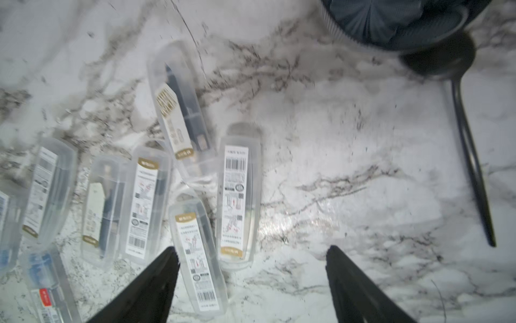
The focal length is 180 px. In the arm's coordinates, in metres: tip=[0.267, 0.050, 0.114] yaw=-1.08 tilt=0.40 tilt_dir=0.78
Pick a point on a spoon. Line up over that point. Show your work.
Spoon: pixel (443, 62)
Going straight down, the gripper lands at: (264, 196)
Gap right in the image: about 0.145 m
Gap up in the image: about 0.118 m
Image right, in the arm's axes = (cos(yaw), sin(yaw)) = (cos(-1.08), sin(-1.08)) = (0.471, -0.882)
Image up, in the arm's axes = (-sin(yaw), cos(yaw)) = (0.882, 0.471)
Move = gap right * image right + gap up * image up = 0.145 * (0.471, -0.882) + 0.118 * (0.882, 0.471) = (0.172, -0.072) m
Target = tip + move = (0.267, 0.050) + (0.172, -0.072) = (0.439, -0.022) m
Length of the move = sqrt(0.172^2 + (-0.072)^2) = 0.186 m
Lined up already (within 0.02 m)? 0.186 >= 0.02, so no
